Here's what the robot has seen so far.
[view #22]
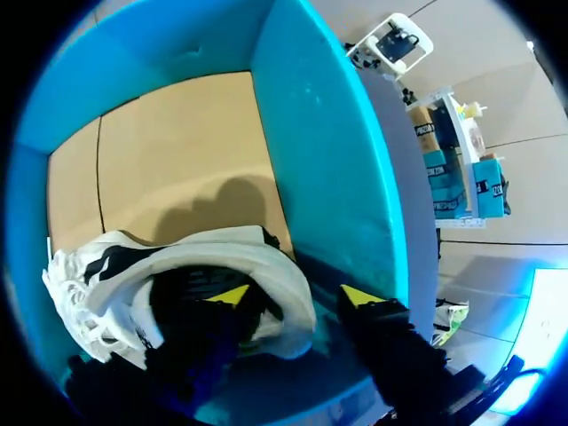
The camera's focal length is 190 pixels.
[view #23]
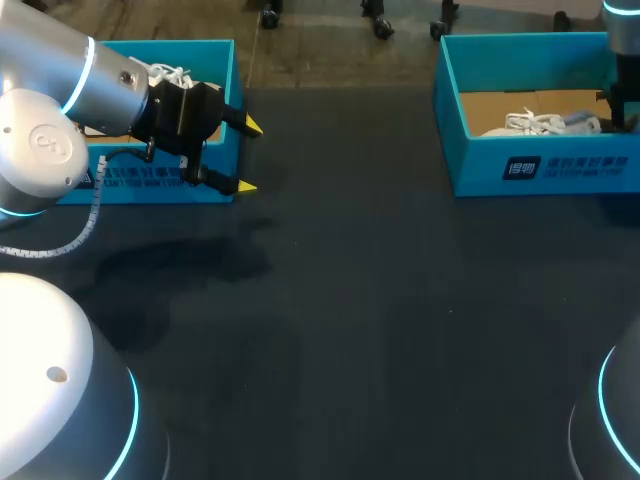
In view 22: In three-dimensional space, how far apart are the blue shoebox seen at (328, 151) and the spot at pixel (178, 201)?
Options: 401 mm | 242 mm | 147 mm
147 mm
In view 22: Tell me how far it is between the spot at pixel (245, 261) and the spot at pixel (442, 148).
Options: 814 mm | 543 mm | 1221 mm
1221 mm
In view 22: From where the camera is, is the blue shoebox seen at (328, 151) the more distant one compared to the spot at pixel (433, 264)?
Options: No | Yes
No
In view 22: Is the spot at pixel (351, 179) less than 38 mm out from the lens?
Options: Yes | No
No
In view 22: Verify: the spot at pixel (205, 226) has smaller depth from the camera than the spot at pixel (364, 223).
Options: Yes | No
No
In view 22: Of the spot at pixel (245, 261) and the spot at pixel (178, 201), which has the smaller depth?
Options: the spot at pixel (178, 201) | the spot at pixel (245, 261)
the spot at pixel (245, 261)
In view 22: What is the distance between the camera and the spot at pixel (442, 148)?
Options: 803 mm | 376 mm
803 mm
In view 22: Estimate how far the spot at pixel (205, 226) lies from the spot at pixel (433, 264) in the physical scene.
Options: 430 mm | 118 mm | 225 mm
430 mm
